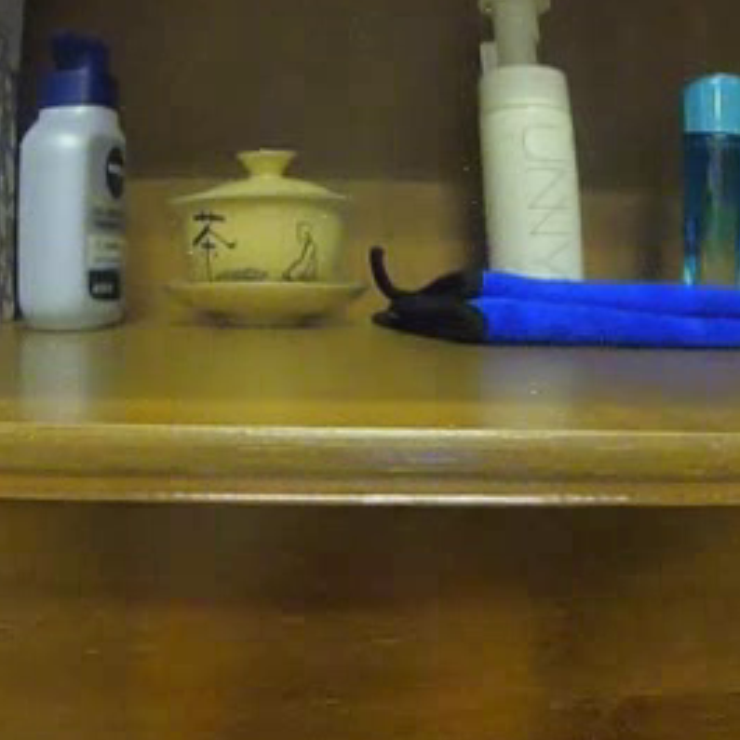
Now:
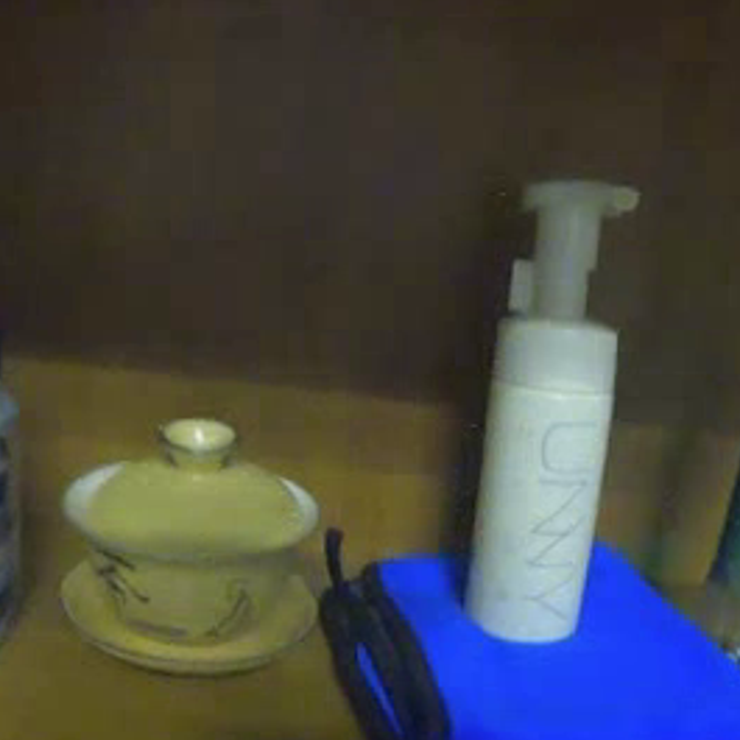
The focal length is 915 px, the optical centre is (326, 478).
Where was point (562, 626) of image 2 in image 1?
[569, 277]
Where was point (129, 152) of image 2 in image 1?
[194, 23]
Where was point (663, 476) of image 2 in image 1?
[640, 233]
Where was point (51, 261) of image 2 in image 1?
[140, 102]
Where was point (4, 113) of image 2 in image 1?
[99, 6]
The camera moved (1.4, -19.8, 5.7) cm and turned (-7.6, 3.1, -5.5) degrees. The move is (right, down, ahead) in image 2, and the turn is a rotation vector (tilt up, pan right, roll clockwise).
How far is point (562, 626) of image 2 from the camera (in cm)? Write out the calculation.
Same point in image 1: (569, 277)
Lens distortion: too large to triangulate
Estimated depth ~ 31.7 cm
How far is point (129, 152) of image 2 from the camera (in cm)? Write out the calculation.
Same point in image 1: (194, 23)
Lens distortion: too large to triangulate
Estimated depth ~ 33.5 cm
